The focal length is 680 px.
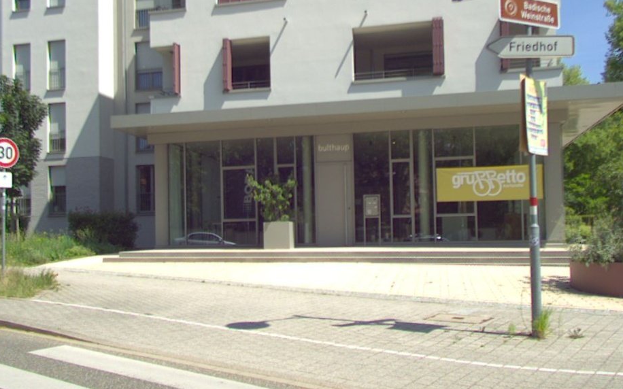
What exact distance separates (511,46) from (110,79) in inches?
1041

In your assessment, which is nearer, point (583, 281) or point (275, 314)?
point (275, 314)

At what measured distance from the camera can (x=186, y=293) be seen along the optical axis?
1250cm

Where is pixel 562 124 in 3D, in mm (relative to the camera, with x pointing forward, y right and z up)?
(20920, 7409, 2022)

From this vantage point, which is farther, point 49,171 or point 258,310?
point 49,171

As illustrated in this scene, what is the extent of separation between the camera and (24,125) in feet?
81.4

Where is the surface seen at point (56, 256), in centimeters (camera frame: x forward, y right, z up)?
(2032, -787, -187)

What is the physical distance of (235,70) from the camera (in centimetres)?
2559

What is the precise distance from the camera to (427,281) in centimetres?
1410

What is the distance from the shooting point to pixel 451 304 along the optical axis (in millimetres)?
10962

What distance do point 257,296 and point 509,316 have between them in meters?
4.46

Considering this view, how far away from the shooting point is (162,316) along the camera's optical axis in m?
9.63

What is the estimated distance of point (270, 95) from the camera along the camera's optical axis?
22.0 metres

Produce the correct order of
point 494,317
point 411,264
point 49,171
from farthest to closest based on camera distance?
point 49,171 → point 411,264 → point 494,317

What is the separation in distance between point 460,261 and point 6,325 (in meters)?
11.6

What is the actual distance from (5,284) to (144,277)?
385cm

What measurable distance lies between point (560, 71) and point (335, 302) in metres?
12.7

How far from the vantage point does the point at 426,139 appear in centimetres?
2120

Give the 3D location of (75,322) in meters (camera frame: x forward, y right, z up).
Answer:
(8.98, -3.22, -1.69)

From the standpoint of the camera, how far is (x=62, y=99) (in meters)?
30.6

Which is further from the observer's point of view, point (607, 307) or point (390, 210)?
point (390, 210)

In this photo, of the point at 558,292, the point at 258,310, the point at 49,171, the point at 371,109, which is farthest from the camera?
the point at 49,171

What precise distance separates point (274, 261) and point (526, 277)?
21.4 ft
